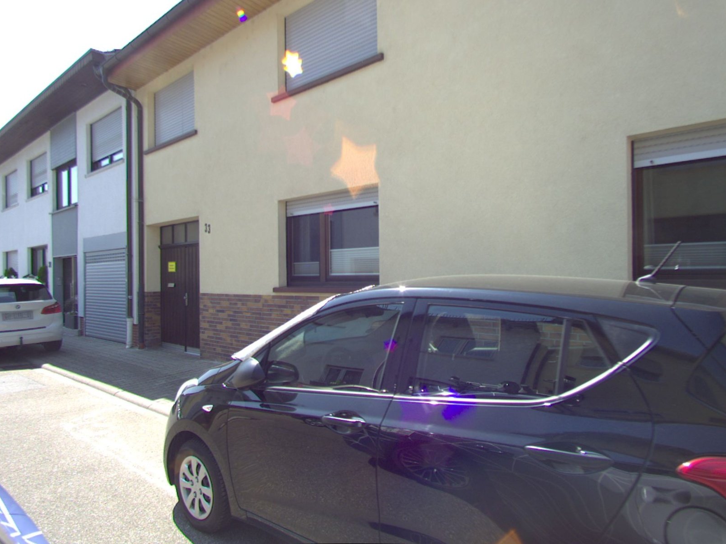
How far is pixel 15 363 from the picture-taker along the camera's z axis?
8.73m

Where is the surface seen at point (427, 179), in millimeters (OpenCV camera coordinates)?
(715, -1005, 5053)

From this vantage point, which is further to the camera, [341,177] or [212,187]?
[212,187]

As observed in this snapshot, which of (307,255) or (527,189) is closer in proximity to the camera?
(527,189)

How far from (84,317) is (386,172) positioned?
10073 mm

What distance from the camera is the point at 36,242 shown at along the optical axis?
1430 cm

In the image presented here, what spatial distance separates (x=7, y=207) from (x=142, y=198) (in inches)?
467

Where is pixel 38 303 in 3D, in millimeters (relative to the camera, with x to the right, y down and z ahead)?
(-6451, 618, 8877)

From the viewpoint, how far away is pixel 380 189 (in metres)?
5.69

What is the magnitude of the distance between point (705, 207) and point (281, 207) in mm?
5038

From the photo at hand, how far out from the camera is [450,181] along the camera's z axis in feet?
16.1

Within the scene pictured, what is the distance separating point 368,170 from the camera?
558cm

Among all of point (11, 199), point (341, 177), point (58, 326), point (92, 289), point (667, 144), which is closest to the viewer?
point (667, 144)

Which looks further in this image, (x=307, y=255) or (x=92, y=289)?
(x=92, y=289)

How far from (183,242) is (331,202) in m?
5.48

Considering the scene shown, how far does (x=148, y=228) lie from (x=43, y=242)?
6.81 m

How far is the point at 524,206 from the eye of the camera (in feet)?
14.4

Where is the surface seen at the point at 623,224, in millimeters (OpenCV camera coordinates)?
(2192, -390, 3848)

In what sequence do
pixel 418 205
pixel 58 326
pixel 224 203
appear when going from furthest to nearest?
pixel 58 326 → pixel 224 203 → pixel 418 205

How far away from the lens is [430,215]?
503 centimetres

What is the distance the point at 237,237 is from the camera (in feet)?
24.0

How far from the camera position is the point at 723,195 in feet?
21.3

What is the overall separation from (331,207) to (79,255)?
9.05 metres
